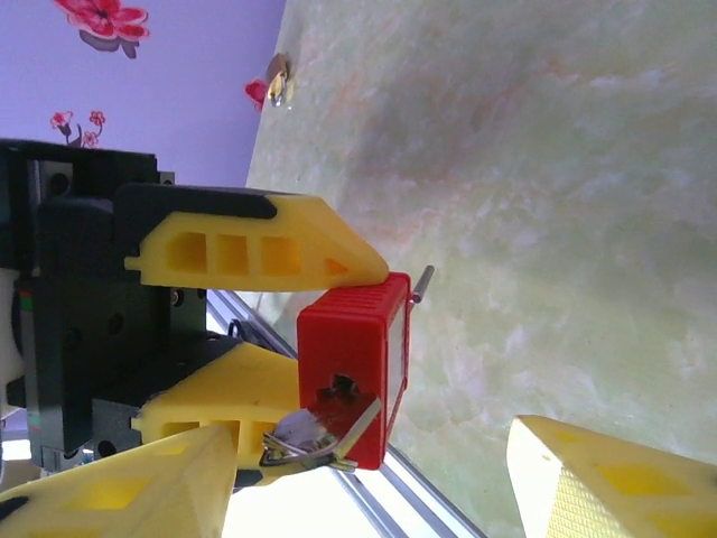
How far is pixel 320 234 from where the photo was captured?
4.51 inches

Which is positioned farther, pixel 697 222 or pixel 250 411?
pixel 697 222

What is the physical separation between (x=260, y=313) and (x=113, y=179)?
440 mm

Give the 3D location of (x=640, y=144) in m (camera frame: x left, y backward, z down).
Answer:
(-0.134, -0.207, -0.060)

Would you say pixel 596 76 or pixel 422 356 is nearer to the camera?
pixel 596 76

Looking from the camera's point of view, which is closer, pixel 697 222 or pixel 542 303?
pixel 697 222

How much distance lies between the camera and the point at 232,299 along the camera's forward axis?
0.64 metres

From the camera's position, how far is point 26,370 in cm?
11.9

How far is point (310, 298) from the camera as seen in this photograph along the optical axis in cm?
45.4

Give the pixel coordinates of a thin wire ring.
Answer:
[361,426]

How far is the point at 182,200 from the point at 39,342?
0.06 meters

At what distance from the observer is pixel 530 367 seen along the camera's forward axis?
239 millimetres

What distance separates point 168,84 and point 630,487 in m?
0.76

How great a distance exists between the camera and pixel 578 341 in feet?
0.72

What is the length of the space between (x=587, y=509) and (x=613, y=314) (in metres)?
0.17

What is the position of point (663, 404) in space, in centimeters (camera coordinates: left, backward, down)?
(-12.9, -18.5, 5.8)

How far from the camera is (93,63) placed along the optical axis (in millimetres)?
615

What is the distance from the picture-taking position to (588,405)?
0.21 metres
